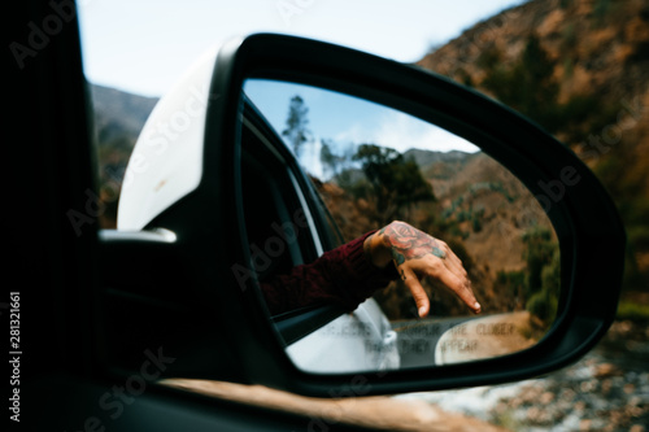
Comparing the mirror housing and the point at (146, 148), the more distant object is the mirror housing.
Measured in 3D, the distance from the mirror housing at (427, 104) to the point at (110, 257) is 19.2 cm.
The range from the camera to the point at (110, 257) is 26.3 cm.
